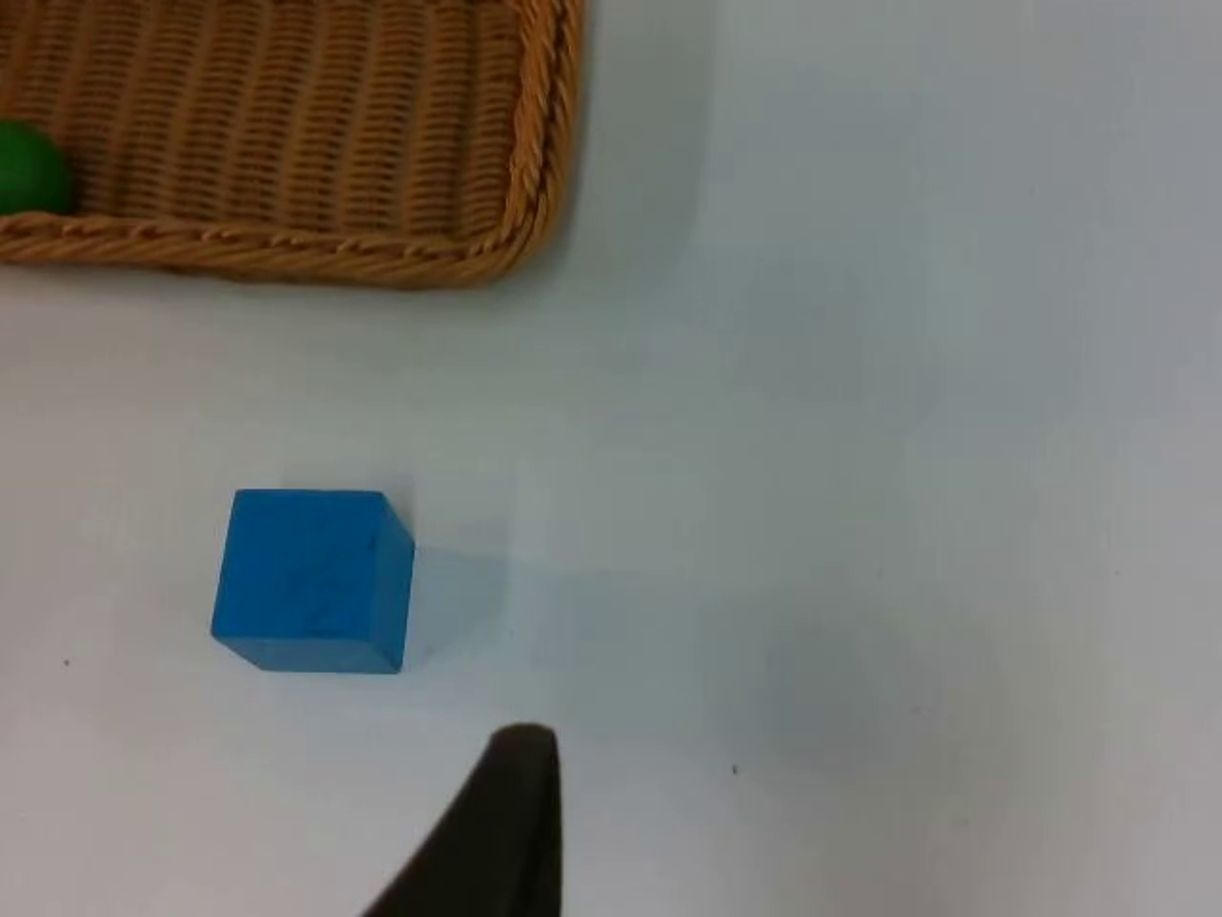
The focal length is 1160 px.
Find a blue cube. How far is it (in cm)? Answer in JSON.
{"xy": [316, 568], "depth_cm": 36.7}
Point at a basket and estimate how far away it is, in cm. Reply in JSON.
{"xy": [319, 142], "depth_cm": 47.5}
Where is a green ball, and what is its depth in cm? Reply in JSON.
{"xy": [35, 176], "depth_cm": 43.9}
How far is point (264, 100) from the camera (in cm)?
48.5
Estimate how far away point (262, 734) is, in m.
0.400
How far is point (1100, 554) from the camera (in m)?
0.402
